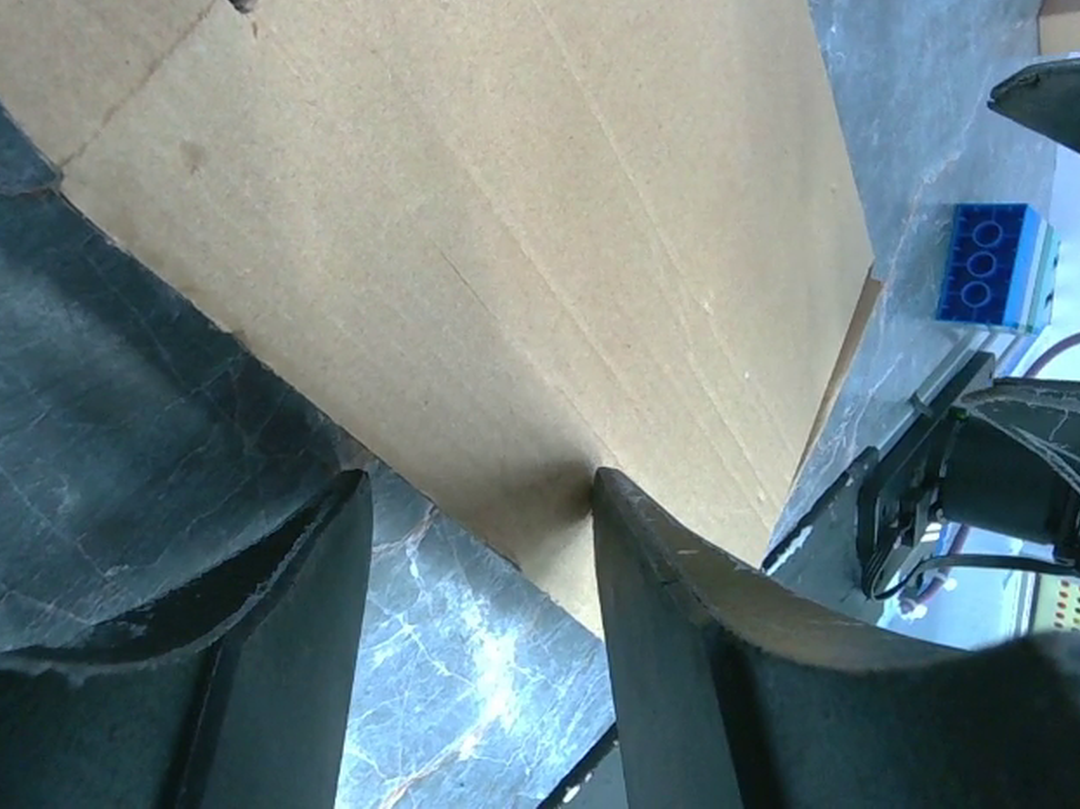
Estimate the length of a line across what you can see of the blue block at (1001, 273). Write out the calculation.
Physical span ≈ 6.6 cm
Endpoints: (991, 329), (1014, 204)
Apparent span = √((1014 - 991)² + (329 - 204)²) = 127 px
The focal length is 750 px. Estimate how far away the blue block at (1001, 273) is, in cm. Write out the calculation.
Depth = focal length · physical span / apparent span = 750 · 6.6 / 127 = 39.0 cm
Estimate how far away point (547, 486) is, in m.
0.144
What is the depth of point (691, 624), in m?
0.078
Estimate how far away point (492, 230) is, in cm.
12.0
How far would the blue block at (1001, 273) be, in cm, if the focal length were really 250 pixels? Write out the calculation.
Depth = focal length · physical span / apparent span = 250 · 6.6 / 127 = 13.0 cm
